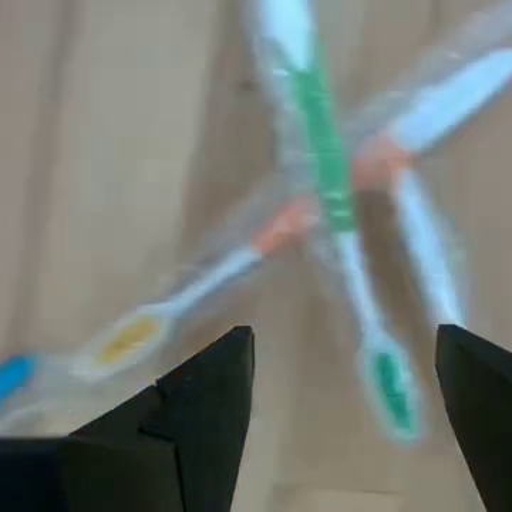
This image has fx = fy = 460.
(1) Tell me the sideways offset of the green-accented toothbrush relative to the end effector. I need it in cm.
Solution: 0.5 cm to the left
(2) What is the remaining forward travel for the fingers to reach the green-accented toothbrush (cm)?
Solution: 4.8 cm
